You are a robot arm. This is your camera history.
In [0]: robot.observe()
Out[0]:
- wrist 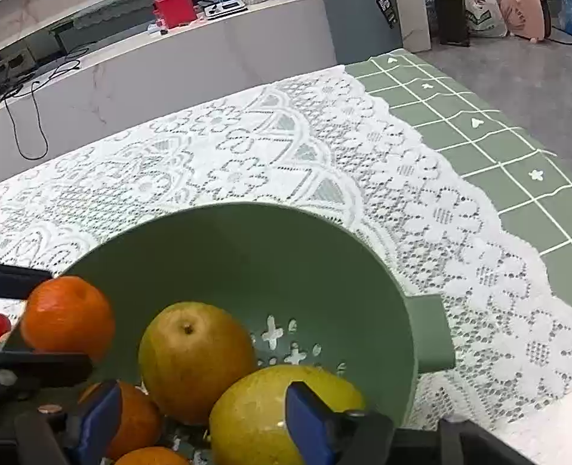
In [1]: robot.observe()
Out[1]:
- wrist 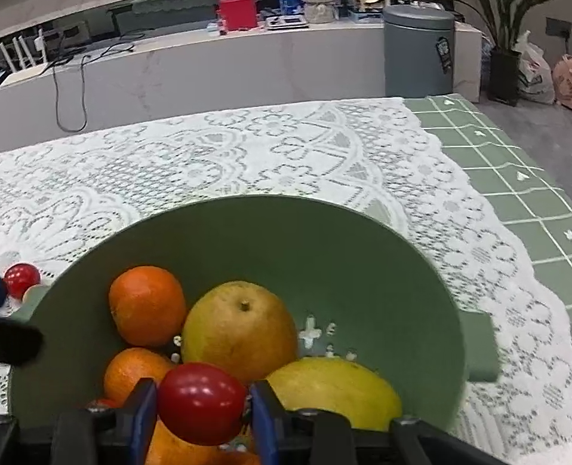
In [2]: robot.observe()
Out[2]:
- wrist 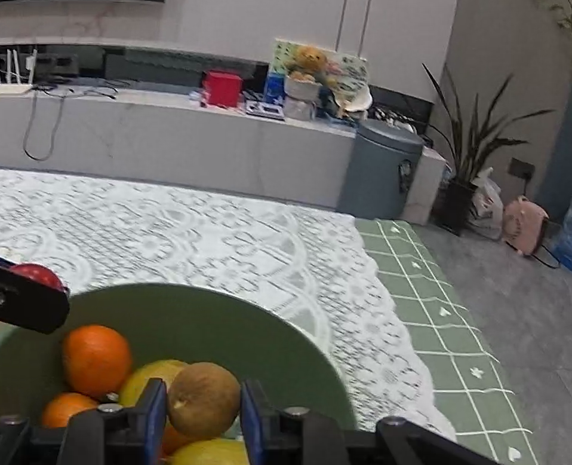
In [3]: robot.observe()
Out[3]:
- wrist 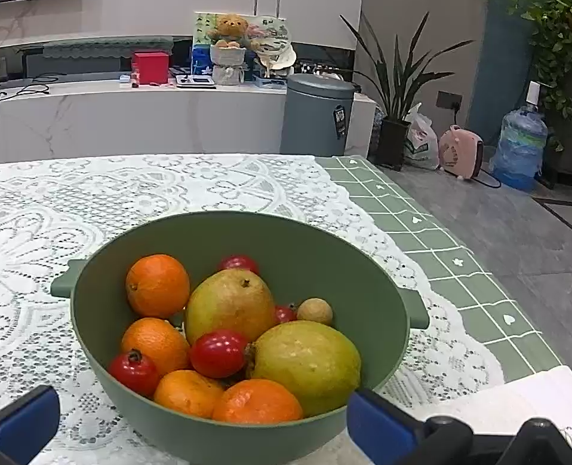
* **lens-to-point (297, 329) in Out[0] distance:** 25.7 cm
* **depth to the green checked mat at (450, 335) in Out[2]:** 45.3 cm
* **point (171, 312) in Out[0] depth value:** 20.6 cm
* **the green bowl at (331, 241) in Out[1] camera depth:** 24.7 cm
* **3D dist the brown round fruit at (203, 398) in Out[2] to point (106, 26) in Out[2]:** 185.5 cm
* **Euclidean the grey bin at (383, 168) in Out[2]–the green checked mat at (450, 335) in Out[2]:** 110.1 cm
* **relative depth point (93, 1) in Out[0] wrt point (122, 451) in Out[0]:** 128.5 cm
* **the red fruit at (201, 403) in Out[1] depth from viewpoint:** 12.5 cm
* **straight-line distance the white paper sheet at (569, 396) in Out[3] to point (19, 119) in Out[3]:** 174.2 cm
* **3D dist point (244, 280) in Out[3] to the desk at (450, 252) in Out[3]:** 32.2 cm
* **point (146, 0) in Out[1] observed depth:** 160.4 cm
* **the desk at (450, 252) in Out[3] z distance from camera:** 51.2 cm
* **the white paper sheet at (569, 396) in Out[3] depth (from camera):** 32.6 cm
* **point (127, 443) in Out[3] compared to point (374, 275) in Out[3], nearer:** point (127, 443) in Out[3]
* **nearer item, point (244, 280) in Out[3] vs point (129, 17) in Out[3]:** point (244, 280) in Out[3]
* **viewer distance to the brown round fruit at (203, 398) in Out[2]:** 12.7 cm
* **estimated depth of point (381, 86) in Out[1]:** 159.8 cm
